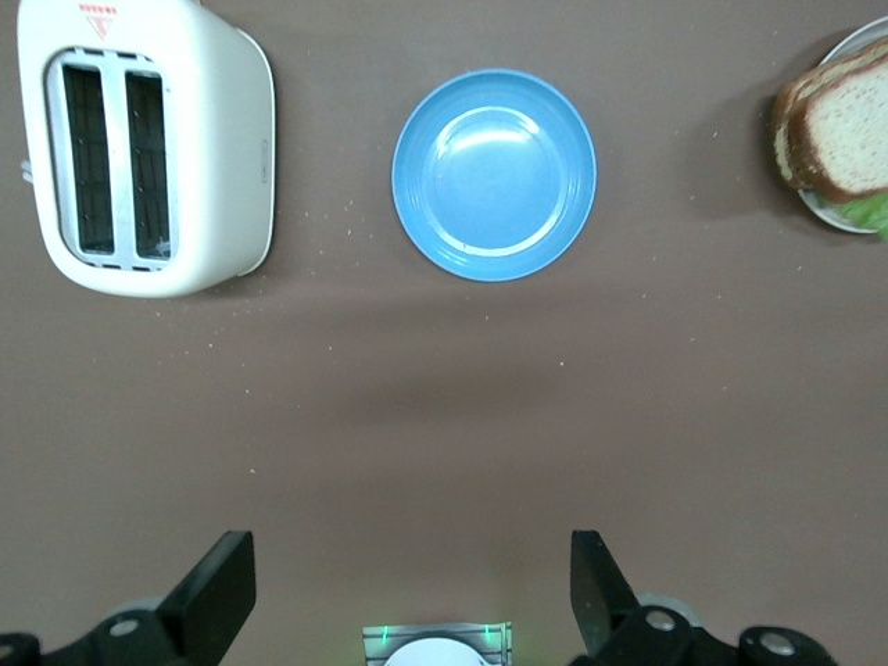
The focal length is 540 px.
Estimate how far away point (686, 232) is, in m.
0.56
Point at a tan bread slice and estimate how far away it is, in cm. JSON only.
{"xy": [840, 124], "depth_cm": 48.0}
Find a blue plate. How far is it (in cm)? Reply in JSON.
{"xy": [494, 172], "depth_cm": 53.4}
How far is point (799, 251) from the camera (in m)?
0.57
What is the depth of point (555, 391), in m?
0.61
